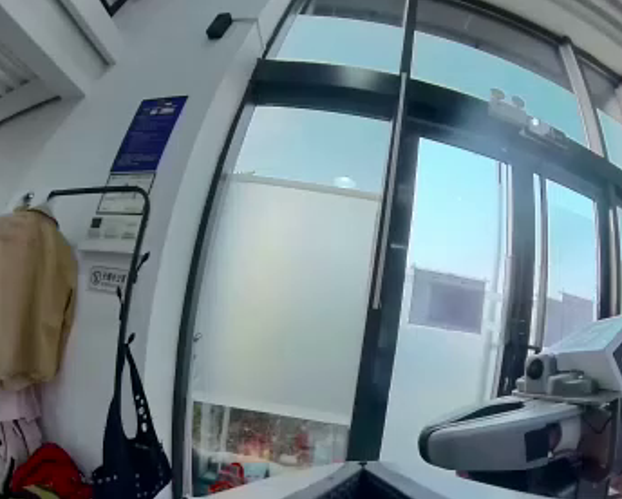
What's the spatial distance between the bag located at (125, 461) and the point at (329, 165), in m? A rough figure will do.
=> 1.8 m
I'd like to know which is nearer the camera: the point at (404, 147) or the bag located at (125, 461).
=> the bag located at (125, 461)
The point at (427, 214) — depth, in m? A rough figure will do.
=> 1.5 m
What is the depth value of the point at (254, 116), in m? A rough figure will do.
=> 1.9 m
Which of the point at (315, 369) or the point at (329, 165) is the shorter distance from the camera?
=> the point at (315, 369)
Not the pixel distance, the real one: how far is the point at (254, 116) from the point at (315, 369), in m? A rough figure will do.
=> 1.7 m
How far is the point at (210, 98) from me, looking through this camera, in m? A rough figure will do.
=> 1.4 m
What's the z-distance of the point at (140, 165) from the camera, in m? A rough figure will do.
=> 1.3 m
